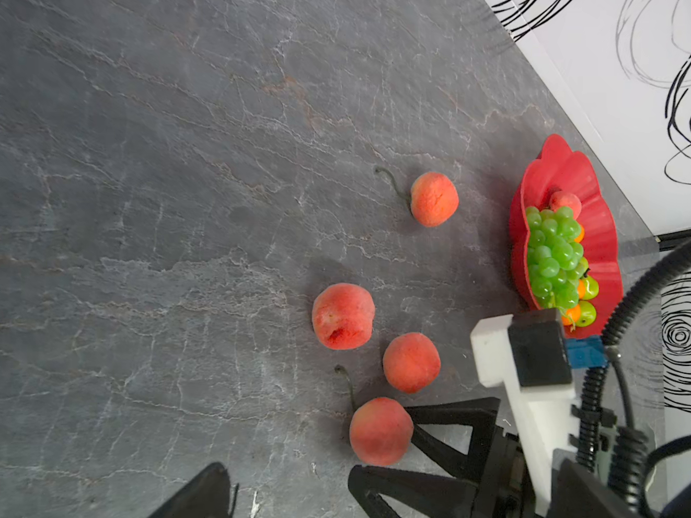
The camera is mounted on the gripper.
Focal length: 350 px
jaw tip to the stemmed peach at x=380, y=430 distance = 14.1 centimeters.
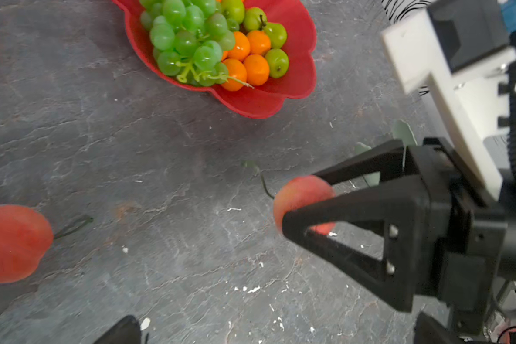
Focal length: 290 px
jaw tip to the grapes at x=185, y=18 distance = 23.5 centimeters.
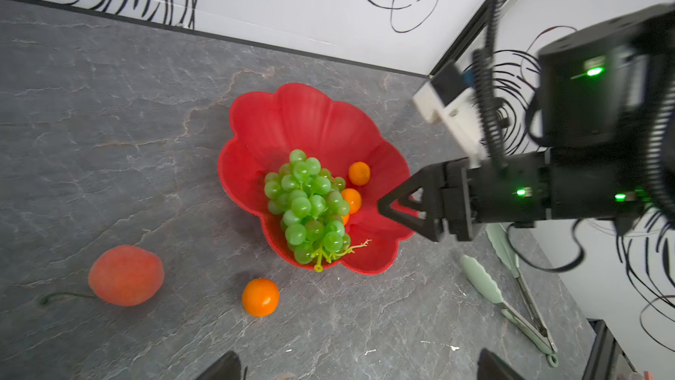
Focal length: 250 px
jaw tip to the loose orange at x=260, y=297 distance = 16.1 centimeters.
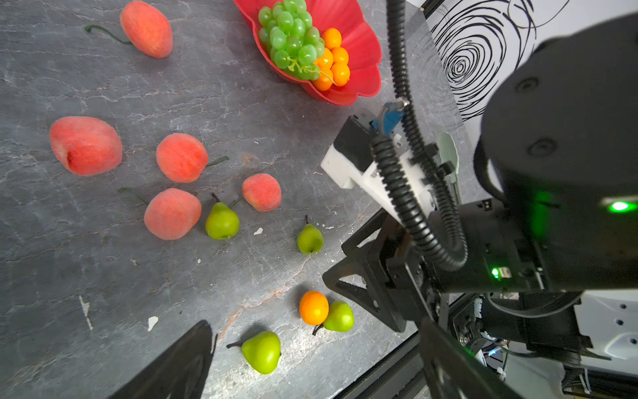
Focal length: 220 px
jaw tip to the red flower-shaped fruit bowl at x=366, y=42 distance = 43.9 centimeters.
